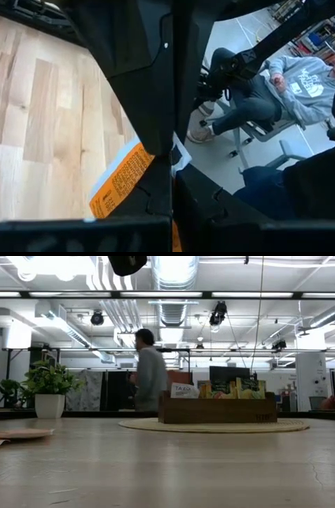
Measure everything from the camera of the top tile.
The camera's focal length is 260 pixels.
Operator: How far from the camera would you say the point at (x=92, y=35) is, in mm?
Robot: 98mm.
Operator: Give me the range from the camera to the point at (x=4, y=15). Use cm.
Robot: 46.8cm.
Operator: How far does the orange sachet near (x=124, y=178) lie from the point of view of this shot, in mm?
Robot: 119mm.
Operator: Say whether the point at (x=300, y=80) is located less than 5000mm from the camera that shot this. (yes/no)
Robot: Yes.
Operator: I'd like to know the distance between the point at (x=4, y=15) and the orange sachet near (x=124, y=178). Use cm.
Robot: 51.6cm.
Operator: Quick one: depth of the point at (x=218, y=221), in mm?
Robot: 59mm.
